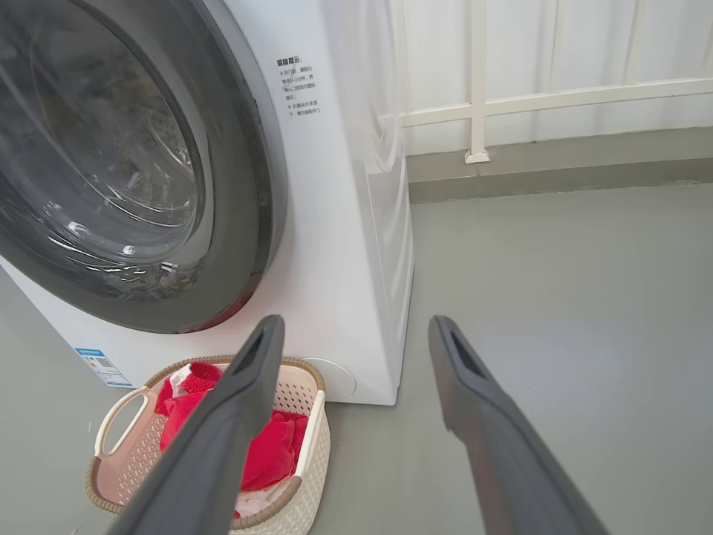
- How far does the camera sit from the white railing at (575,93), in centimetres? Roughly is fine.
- 117 centimetres
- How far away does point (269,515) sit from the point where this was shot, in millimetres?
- 357 millimetres
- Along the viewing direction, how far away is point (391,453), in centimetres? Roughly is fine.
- 55 centimetres
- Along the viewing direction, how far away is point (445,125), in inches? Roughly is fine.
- 54 inches
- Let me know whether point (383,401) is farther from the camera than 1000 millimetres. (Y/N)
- N
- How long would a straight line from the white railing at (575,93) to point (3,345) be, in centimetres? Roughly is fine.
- 191 centimetres
